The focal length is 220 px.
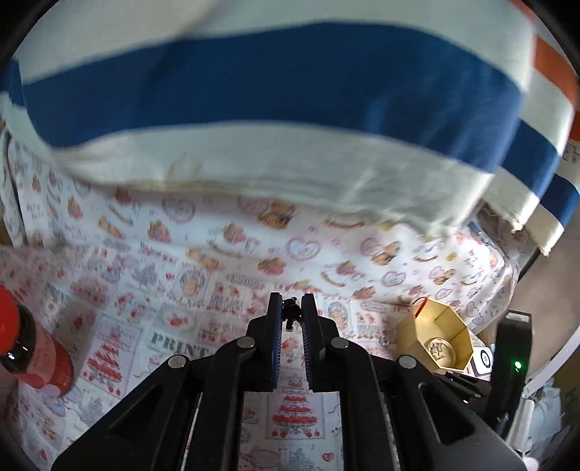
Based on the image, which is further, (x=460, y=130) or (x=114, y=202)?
(x=114, y=202)

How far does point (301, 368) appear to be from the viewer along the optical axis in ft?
0.62

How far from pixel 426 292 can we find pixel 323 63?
331mm

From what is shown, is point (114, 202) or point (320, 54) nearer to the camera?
point (320, 54)

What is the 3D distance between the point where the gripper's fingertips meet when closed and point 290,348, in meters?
0.10

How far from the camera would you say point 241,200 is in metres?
0.19

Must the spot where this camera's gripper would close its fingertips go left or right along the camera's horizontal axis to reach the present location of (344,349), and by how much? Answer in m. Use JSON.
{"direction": "right", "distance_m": 0.020}

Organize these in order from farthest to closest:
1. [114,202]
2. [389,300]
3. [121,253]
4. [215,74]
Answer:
1. [389,300]
2. [121,253]
3. [114,202]
4. [215,74]

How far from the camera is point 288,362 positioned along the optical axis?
0.627 feet

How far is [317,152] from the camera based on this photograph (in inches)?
3.87

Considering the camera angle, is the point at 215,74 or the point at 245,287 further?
the point at 245,287

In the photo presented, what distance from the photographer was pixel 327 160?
0.10m

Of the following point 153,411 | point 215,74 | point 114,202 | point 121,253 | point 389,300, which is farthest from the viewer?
point 389,300

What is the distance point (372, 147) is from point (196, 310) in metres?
0.20

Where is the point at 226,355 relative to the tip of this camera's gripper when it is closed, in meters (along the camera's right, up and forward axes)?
(-0.021, -0.004, -0.063)

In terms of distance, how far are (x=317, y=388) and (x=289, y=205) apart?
15.5cm

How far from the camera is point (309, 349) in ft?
0.25

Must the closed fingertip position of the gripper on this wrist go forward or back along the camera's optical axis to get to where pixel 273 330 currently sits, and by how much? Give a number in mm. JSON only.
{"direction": "back", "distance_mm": 47}

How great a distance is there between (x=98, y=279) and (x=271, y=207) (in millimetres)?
210

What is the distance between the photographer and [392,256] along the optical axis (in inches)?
9.42

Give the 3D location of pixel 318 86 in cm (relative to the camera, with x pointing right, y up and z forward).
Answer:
(1.3, 7.0, 8.3)

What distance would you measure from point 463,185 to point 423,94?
0.05 meters

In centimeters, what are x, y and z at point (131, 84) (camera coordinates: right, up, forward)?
(-9.4, 9.4, 8.2)

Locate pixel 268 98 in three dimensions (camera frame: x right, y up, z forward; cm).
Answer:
(-1.0, 7.0, 9.2)

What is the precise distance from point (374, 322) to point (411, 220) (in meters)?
0.20

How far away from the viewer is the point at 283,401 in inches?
6.30

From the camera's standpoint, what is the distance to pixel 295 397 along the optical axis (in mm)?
166
